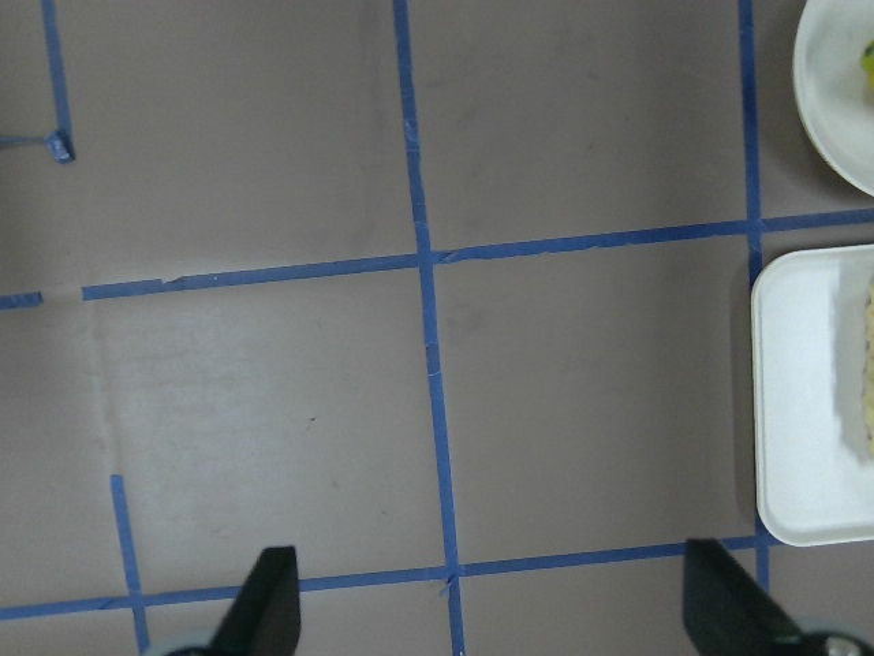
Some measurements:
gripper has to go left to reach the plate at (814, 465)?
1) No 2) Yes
1)
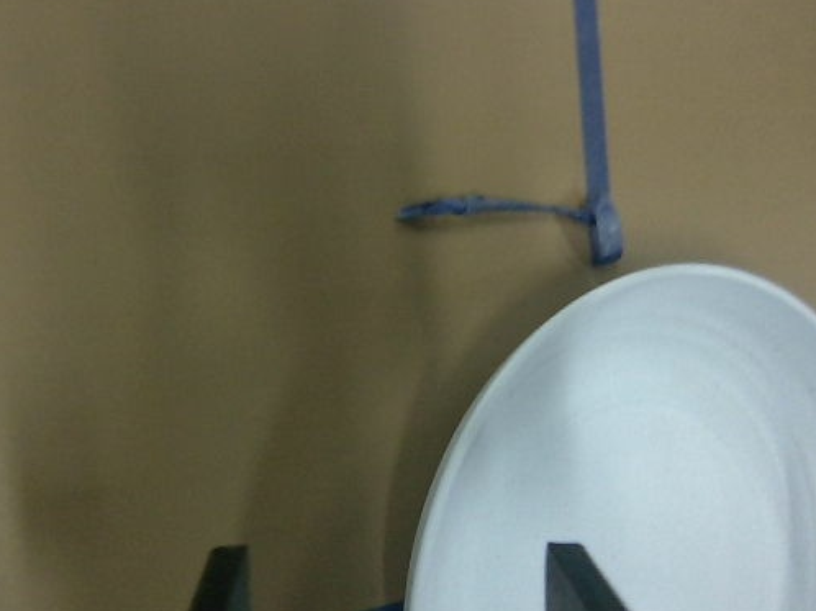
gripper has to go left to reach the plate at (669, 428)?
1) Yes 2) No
2)
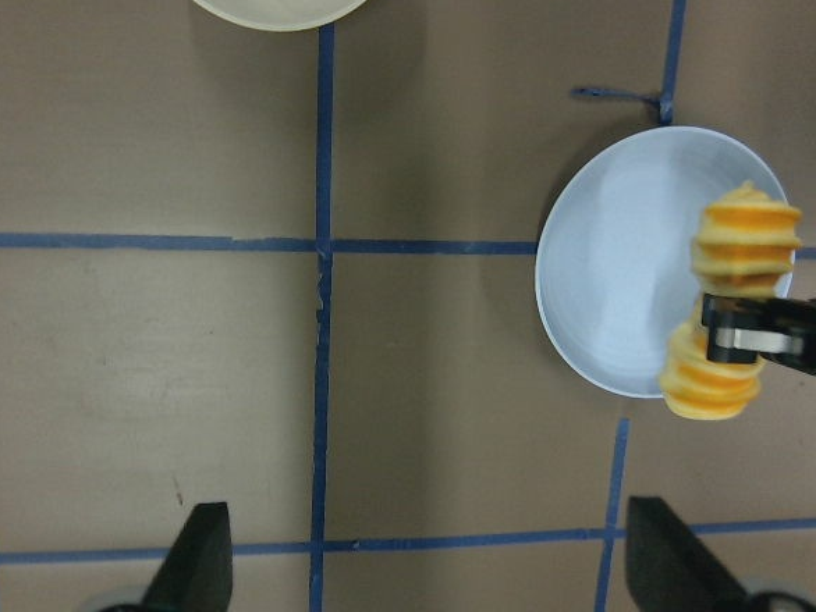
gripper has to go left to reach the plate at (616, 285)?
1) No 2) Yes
1)
